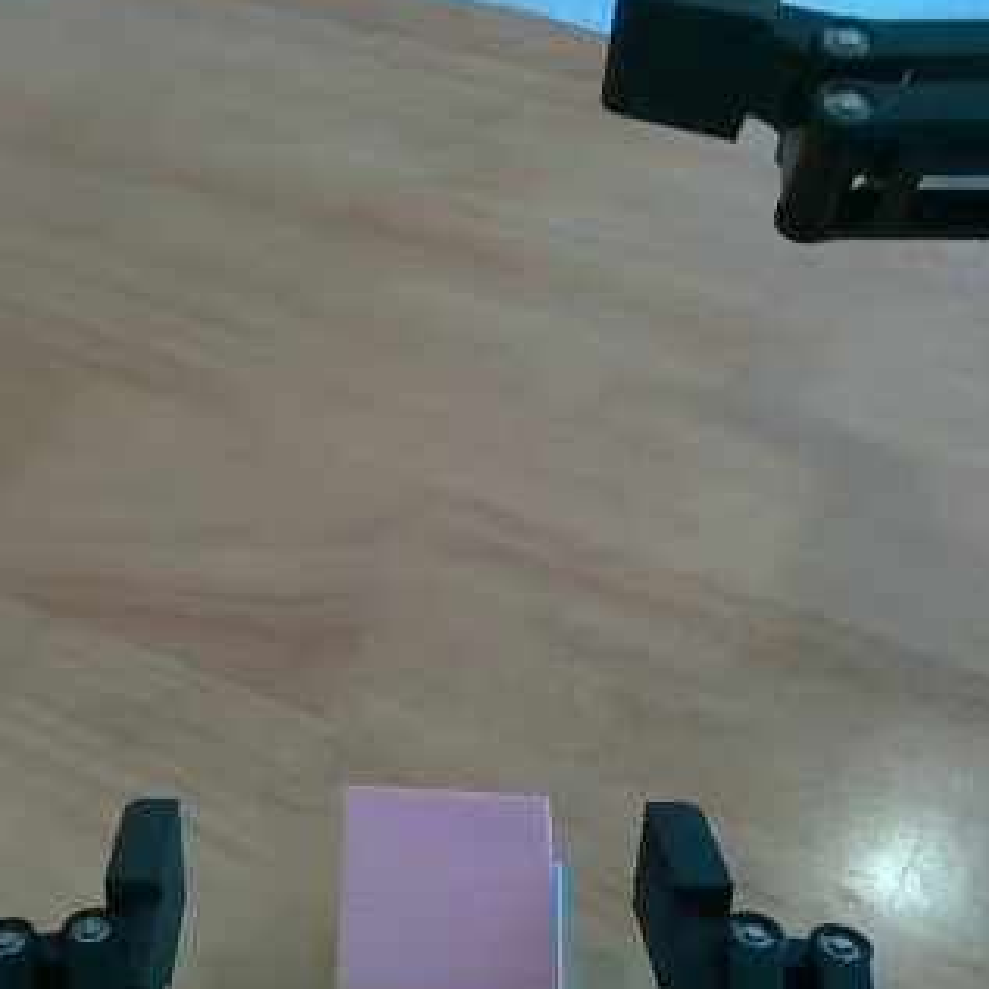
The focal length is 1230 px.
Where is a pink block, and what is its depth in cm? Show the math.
Pixel: (450, 906)
Edge pixels: (342, 916), (554, 925)
Size in pixels = sqrt((554 - 342)^2 + (925 - 916)^2) = 212 px
Actual size: about 2.8 cm
Depth = focal length * actual size / size in pixels = 1230 * 2.8 / 212 = 16.2 cm
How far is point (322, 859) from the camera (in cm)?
26.4
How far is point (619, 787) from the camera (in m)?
0.275
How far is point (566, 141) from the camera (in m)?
0.417
